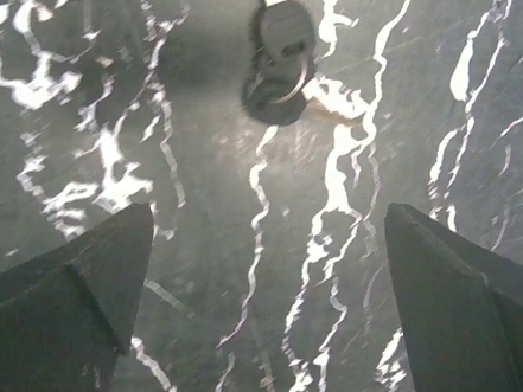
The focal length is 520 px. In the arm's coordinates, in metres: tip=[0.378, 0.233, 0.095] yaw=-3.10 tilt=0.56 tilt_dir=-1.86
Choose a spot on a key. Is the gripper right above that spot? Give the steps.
Key: at (286, 19)
Going straight down, the gripper lands at: (218, 131)
Offset right in the picture ≈ 0.029 m
Offset up in the picture ≈ 0.046 m
Picture right, in the arm's axes = (cos(yaw), sin(yaw)) = (cos(-3.10), sin(-3.10)) = (-0.999, -0.042)
Picture up, in the arm's axes = (-sin(yaw), cos(yaw)) = (0.042, -0.999)
Move = offset right × picture right + offset up × picture up = 0.029 × (-0.999, -0.042) + 0.046 × (0.042, -0.999) = (-0.027, -0.047) m
New position = tip + move = (0.378, 0.233) + (-0.027, -0.047) = (0.351, 0.186) m
Distance to move = √((-0.027)² + (-0.047)²) = 0.054 m
Lined up (within 0.02 m)? 0.054 ≥ 0.02, so no
